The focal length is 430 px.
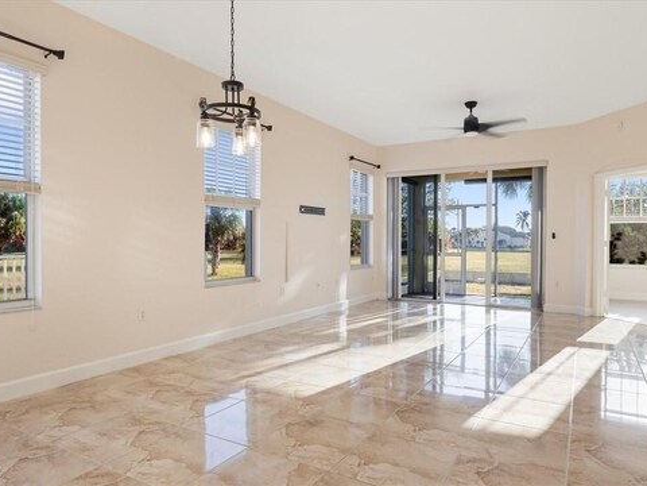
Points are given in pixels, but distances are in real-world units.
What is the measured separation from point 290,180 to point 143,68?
238cm

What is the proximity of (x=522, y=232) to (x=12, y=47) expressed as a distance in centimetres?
716

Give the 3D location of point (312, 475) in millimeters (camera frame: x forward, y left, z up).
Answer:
(2205, 55, -1182)

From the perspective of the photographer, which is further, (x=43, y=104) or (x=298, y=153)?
(x=298, y=153)

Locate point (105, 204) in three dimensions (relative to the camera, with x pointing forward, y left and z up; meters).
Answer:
(3.92, 1.90, 0.34)

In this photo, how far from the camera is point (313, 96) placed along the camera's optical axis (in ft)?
18.5

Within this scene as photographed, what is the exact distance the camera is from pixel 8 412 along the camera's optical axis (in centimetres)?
310

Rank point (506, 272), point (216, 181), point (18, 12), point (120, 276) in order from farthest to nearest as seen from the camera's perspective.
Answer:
point (506, 272)
point (216, 181)
point (120, 276)
point (18, 12)

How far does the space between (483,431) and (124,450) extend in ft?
6.96

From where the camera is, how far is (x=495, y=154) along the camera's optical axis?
7.23m

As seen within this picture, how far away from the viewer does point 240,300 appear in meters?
5.32

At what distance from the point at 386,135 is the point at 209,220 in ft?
12.6

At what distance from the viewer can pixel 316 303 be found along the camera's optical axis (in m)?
6.65

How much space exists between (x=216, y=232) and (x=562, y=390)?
387cm

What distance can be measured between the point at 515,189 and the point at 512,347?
3821 mm

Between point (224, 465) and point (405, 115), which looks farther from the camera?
point (405, 115)

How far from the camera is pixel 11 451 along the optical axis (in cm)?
255

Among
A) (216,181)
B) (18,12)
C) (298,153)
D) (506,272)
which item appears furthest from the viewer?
(506,272)

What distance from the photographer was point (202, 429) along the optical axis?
2747 mm

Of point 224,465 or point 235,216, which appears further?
point 235,216

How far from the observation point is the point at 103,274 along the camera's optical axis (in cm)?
392

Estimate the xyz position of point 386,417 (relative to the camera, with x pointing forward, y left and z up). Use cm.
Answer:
(287, -42, -117)

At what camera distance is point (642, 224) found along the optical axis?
7.96 meters
